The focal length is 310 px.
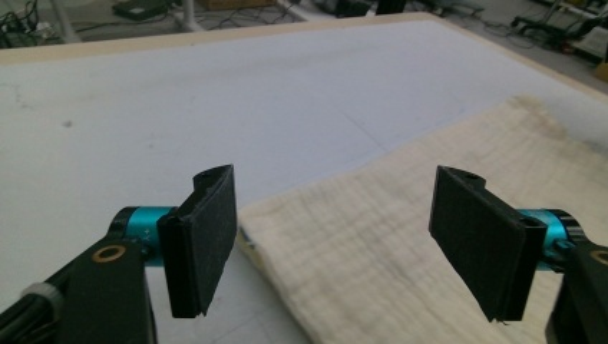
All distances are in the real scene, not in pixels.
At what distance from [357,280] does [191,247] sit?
0.111 m

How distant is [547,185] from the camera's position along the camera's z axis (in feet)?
0.776

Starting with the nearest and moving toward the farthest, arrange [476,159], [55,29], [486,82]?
[476,159], [486,82], [55,29]

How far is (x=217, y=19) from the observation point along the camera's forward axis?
2.011 m

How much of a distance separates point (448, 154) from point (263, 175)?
149 millimetres

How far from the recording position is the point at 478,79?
360 mm

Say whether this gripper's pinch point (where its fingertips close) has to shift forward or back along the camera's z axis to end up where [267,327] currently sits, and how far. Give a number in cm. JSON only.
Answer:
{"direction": "forward", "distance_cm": 2.1}

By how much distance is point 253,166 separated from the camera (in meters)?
0.203

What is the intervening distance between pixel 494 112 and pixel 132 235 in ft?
1.091

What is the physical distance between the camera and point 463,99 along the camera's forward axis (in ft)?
1.040

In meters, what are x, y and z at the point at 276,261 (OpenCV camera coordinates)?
(-0.014, 0.045, 0.155)

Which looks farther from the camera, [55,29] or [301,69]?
[55,29]

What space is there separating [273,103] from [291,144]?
5.2 centimetres

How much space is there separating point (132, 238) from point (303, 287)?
0.317ft

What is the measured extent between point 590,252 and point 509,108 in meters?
0.288

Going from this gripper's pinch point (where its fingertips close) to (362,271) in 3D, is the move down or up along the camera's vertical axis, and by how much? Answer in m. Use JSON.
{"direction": "down", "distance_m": 0.044}

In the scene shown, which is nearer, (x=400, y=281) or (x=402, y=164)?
(x=400, y=281)

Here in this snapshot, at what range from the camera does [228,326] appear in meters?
0.133

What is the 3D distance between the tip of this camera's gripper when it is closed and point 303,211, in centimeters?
7.1

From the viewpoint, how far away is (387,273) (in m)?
0.163

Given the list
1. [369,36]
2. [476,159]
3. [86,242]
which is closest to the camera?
[86,242]

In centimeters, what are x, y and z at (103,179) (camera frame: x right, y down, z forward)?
(-11.5, 0.5, 17.7)

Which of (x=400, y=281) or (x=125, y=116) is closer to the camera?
(x=400, y=281)

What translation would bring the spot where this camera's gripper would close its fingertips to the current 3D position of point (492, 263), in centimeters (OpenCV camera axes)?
(3.4, 1.4, -4.1)

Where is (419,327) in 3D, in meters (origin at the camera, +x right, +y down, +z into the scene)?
(0.054, 0.073, 0.145)

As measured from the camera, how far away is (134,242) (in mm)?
68

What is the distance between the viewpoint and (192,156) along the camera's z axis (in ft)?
0.659
